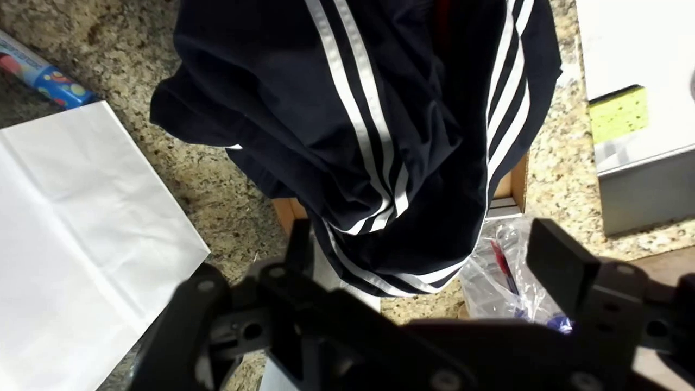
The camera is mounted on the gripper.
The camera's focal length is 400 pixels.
Is the gap between the camera and the spot at pixel (181, 38) smaller than 5 in?
no
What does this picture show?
A dark garment with white stripes lies bunched up over a brown box, with a white paper item, a clear plastic bag and a yellow sponge nearby and black gripper parts in front.
Does the dark blue jacket at (380, 125) appear deeper in the image than the spot at pixel (448, 337)?
yes
The spot at pixel (269, 325) is how far from the camera? Tell me briefly.
4.5 in, roughly.
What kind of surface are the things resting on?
A speckled, granite-look countertop
camera to the brown cardboard tray at (518, 180) distance pls
Tell me briefly.
Close to 20.7 in.
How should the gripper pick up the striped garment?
Pinch a fold and lift
